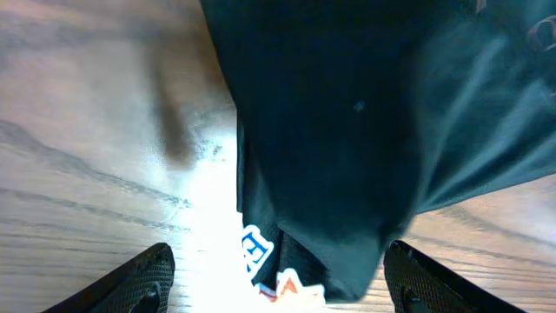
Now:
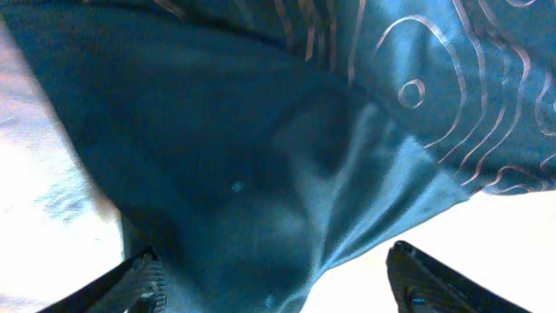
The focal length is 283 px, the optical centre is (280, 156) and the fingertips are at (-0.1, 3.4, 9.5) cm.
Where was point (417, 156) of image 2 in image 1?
[540, 103]
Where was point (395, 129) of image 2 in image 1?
[524, 69]
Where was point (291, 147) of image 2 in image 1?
[415, 73]
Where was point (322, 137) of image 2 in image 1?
[441, 69]
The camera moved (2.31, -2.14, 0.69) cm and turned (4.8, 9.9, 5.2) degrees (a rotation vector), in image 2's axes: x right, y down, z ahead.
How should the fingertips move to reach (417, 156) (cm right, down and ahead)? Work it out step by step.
In image 1: (540, 103)
Lens distortion: small
Corrected for the turn = (540, 103) rotated by (-4.8, -9.9, -5.2) degrees = (455, 114)
Parallax in y = 114 - 156 = -42 px
Pixels from centre = 114 - 156 = -42 px
Depth = (focal length × move down - pixels from centre × move ahead) / parallax = (283 × (-2.14) - (-42) × 0.69) / (-42) = (-605.62 - (-28.98)) / (-42) = -576.64 / (-42) = 13.7 cm
Right of the camera = (x - centre x) × depth / focal length = (417 - 280) × 13.7 / 283 = 6.6 cm
Down from the camera = (y - centre y) × depth / focal length = (156 - 156) × 13.7 / 283 = 0.0 cm
From the fingertips = (right, down, depth) - fingertips = (6.6, 0.0, 13.7) - (-0.1, 3.4, 9.5) = (6.7, -3.4, 4.2) cm
Is that point where the fingertips would close? no
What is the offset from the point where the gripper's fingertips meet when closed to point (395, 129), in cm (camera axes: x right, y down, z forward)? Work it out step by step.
In image 1: (524, 69)
Lens distortion: small
Corrected for the turn = (524, 69) rotated by (-4.8, -9.9, -5.2) degrees = (439, 86)
Parallax in x = 439 - 395 = 44 px
Pixels from centre = 439 - 280 = 159 px
Depth = (focal length × move right - pixels from centre × move ahead) / parallax = (283 × 2.31 - 159 × 0.69) / 44 = (653.73 - 109.71) / 44 = 544.02 / 44 = 12.4 cm
Right of the camera = (x - centre x) × depth / focal length = (395 - 280) × 12.4 / 283 = 5.0 cm
Down from the camera = (y - centre y) × depth / focal length = (129 - 156) × 12.4 / 283 = -1.2 cm
From the fingertips = (right, down, depth) - fingertips = (5.0, -1.2, 12.4) - (-0.1, 3.4, 9.5) = (5.1, -4.6, 2.9) cm
Is that point where the fingertips would close? no
